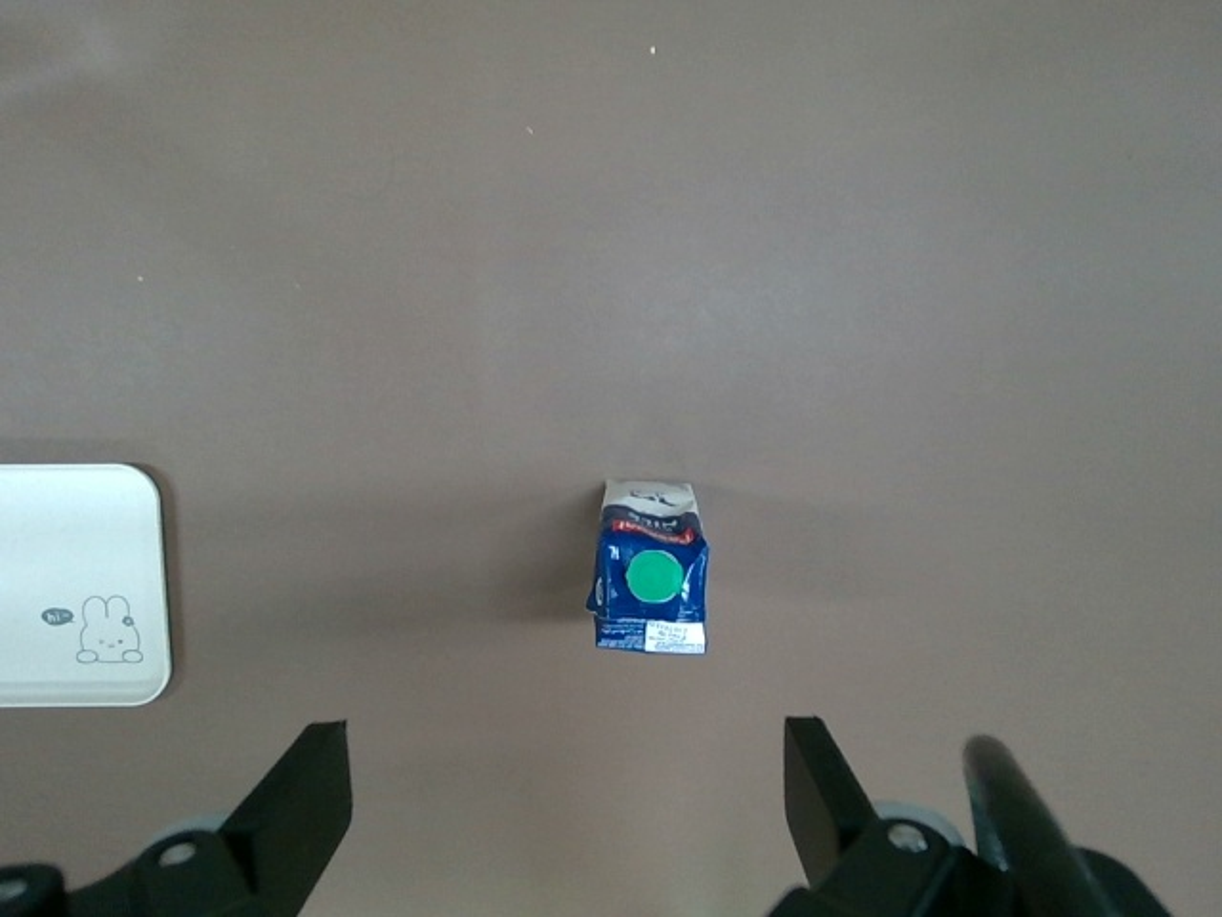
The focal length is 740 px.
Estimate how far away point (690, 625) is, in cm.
46.6
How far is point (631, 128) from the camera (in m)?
0.620
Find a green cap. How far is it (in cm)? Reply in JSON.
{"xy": [655, 574], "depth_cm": 45.2}
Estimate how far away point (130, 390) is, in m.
0.644
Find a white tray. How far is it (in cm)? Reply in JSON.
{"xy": [83, 562], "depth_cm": 65.1}
